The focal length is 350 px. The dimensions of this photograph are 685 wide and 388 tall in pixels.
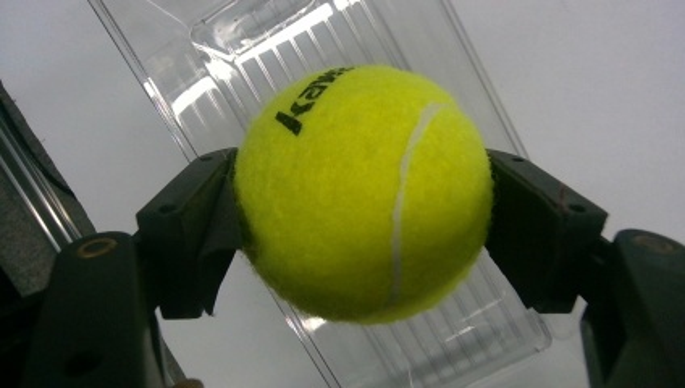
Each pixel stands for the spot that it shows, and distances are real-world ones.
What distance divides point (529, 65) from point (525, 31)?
0.017 meters

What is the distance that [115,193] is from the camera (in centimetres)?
20.2

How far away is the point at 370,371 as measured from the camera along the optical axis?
0.694ft

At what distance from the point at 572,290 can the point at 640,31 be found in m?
0.179

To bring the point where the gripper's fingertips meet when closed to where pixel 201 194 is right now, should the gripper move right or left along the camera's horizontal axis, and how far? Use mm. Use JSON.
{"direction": "left", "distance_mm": 36}

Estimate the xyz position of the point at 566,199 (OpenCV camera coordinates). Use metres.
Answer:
(0.049, 0.001, 0.076)

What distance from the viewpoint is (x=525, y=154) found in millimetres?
191

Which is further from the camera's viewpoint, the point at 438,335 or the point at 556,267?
the point at 438,335

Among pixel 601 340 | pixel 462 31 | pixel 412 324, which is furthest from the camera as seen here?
pixel 412 324

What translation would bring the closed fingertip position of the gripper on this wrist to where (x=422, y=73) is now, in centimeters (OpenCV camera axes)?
(3.8, -6.0, 7.9)

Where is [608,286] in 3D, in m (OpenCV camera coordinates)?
(0.052, 0.018, 0.068)

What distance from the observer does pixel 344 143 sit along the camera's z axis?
67 mm

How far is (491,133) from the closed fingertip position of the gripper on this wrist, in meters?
0.115

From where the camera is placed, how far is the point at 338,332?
20.9 centimetres

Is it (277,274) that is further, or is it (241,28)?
(241,28)

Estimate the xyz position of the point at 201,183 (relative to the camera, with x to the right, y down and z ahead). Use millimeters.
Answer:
(-32, -2, 79)

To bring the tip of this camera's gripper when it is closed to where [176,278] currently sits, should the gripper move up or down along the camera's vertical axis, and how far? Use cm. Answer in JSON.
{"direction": "down", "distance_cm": 2.2}

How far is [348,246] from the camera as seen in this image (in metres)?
0.066

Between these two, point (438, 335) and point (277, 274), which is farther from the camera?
point (438, 335)

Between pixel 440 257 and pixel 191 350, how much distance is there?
19.8cm

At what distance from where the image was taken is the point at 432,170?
6.7 cm

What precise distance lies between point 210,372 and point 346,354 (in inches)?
3.35

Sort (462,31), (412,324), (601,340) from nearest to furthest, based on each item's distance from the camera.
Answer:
(601,340), (462,31), (412,324)

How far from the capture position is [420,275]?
73 millimetres

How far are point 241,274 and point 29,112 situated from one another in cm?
15.1

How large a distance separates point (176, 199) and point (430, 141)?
5.3cm

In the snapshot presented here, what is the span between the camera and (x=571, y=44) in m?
0.182
